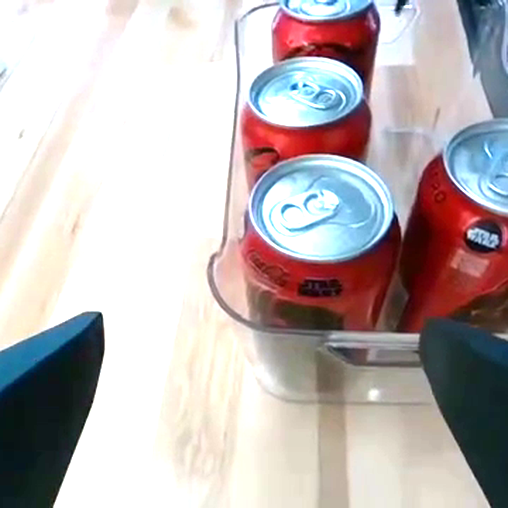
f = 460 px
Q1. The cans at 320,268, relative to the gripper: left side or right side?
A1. Right, judging by the image.

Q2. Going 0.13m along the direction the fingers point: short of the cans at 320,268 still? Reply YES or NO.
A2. NO

